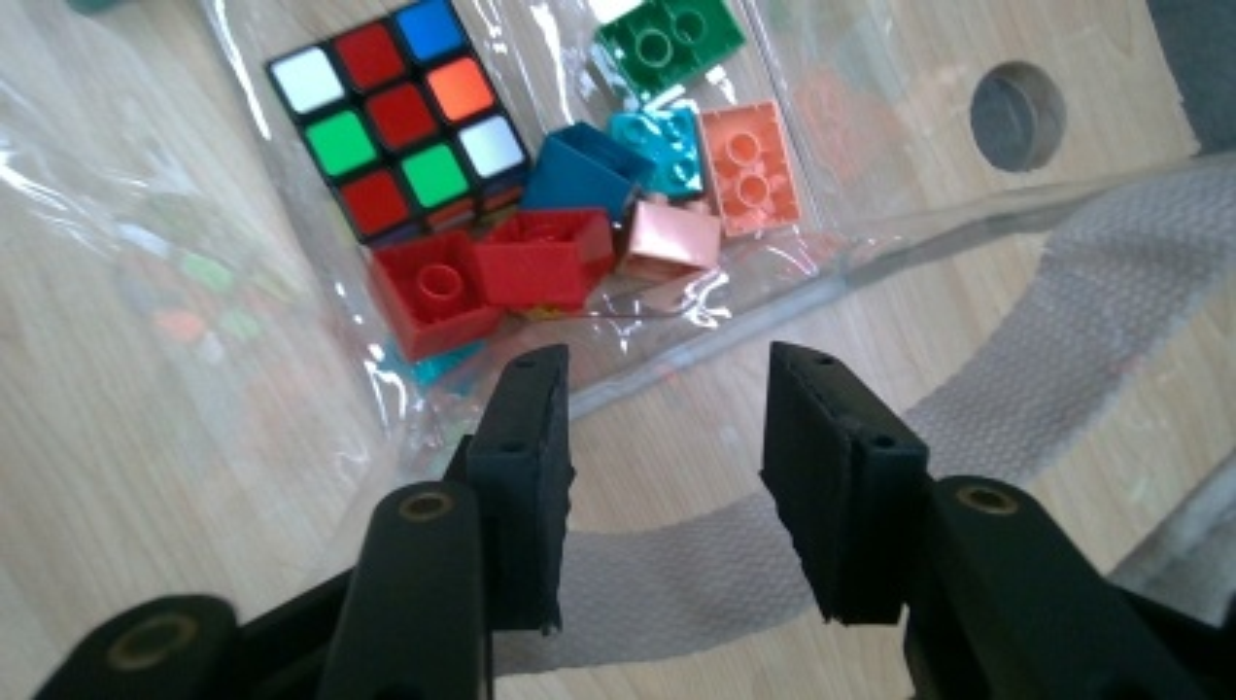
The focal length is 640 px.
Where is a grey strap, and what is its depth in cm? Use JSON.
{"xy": [1021, 380], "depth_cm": 9.6}
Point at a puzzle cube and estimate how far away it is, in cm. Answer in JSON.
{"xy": [400, 118], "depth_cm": 17.9}
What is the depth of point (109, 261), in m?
0.217
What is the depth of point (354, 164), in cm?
17.7
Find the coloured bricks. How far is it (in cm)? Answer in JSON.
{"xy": [686, 156], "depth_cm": 23.1}
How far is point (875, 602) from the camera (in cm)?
7.5
